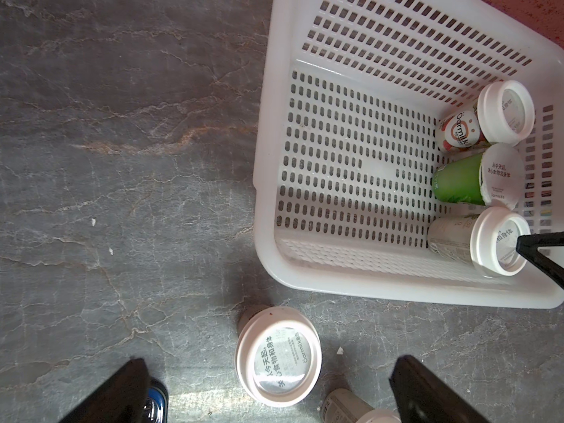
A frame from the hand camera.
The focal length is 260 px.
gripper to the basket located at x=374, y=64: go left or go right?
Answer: Right!
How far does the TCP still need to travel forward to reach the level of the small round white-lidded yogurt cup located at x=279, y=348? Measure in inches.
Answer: The small round white-lidded yogurt cup located at x=279, y=348 is 3.3 in ahead.
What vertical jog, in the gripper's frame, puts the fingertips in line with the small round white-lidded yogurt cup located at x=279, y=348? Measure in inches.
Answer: In gripper coordinates, the vertical correction needed to align with the small round white-lidded yogurt cup located at x=279, y=348 is 3.7 in down.
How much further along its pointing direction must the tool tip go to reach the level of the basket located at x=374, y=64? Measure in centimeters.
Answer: That'd be 28.4 cm.
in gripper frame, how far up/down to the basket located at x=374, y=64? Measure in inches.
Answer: The up/down offset of the basket located at x=374, y=64 from the tool axis, in the gripper frame, is 4.3 in up.
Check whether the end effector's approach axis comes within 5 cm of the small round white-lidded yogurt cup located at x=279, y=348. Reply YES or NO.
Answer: NO
